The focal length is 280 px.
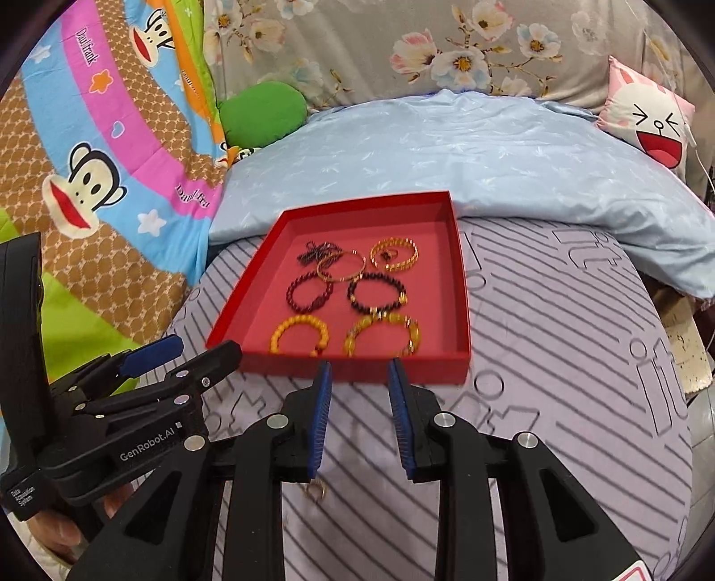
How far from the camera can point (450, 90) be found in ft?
2.512

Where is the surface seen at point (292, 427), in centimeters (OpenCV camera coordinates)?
(-2.0, 3.7, 7.4)

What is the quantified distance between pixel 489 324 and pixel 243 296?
263 mm

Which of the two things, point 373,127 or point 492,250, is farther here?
point 373,127

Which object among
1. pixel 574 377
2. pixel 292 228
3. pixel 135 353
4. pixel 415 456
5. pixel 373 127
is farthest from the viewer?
pixel 373 127

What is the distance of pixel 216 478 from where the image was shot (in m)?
0.059

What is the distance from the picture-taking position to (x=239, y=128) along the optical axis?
75.1 centimetres

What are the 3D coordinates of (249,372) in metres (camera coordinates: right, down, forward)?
(-0.112, 0.073, 0.261)

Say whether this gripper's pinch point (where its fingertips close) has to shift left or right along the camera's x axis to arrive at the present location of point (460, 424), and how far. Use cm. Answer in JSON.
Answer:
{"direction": "right", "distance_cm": 3.0}

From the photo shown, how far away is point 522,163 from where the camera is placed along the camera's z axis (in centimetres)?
37.6

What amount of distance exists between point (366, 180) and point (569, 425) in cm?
42.5

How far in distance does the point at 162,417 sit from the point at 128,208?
512mm

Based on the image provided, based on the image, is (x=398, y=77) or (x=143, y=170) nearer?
(x=143, y=170)

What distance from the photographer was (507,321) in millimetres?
232

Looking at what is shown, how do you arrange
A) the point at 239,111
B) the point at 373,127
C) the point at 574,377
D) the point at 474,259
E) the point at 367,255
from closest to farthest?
the point at 574,377, the point at 474,259, the point at 367,255, the point at 373,127, the point at 239,111

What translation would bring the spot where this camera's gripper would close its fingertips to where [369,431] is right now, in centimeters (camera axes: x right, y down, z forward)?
(0.7, 6.6, 7.1)

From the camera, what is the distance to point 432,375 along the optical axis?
0.647 ft

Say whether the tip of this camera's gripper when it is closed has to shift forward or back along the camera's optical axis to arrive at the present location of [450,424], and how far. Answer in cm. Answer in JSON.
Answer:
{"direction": "back", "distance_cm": 5.4}

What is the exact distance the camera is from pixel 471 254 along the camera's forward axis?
0.991 ft

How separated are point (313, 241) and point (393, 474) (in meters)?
0.318

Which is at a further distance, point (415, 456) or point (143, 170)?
point (143, 170)

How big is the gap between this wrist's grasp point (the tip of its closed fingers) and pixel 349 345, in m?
0.124

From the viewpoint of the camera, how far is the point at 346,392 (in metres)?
0.228

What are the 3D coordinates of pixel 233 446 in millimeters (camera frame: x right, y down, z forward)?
(-37, 43, 68)

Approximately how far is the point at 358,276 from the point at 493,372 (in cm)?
18.0

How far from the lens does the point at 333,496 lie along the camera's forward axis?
0.560 ft

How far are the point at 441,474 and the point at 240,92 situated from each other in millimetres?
1215
